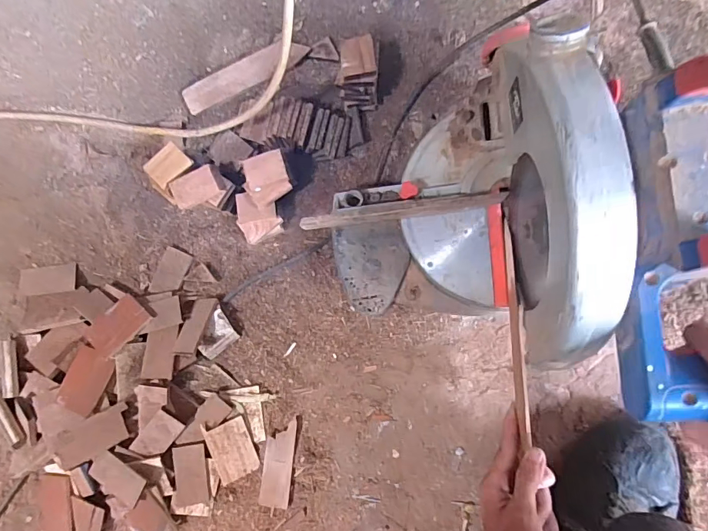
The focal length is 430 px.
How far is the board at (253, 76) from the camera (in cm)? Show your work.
Endpoints: (186, 107), (307, 46)
Real size ~ 17.0 cm
Apparent size = sqrt((307 - 186)**2 + (107 - 46)**2) = 136 px
Depth = focal length * real size / apparent size = 430 * 17.0 / 136 = 53.8 cm
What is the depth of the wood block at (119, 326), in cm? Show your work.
Endpoints: (93, 348), (142, 304)
Real size ~ 8.0 cm
Apparent size = sqrt((142 - 93)**2 + (348 - 304)**2) = 66 px
Depth = focal length * real size / apparent size = 430 * 8.0 / 66 = 52.1 cm
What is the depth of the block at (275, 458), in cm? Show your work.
Endpoints: (294, 417), (283, 510)
Real size ~ 11.3 cm
Apparent size = sqrt((294 - 283)**2 + (510 - 417)**2) = 94 px
Depth = focal length * real size / apparent size = 430 * 11.3 / 94 = 51.7 cm
